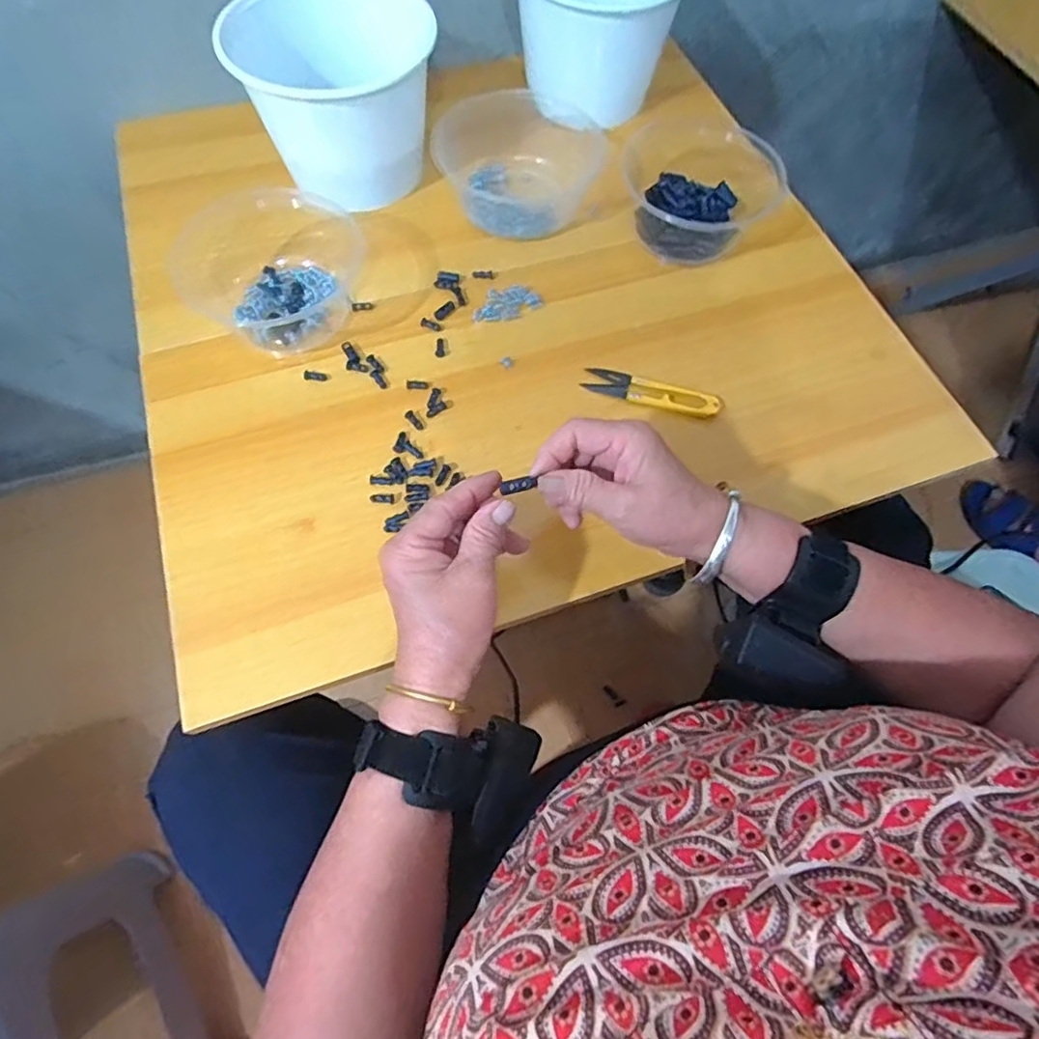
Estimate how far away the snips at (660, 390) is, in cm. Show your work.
Edges: (585, 372), (722, 408)
True span ≈ 10.8 cm
Span in the image = √((722 - 585)² + (408 - 372)²) = 142 px
Focal length ≈ 590 px
Depth = focal length · true span / span in the image = 590 · 10.8 / 142 = 44.9 cm
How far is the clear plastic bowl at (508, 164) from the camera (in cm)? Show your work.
Edges: (429, 150), (607, 150)
True span ≈ 15.8 cm
Span in the image = 607 - 429 = 178 px
Depth = focal length · true span / span in the image = 590 · 15.8 / 178 = 52.4 cm
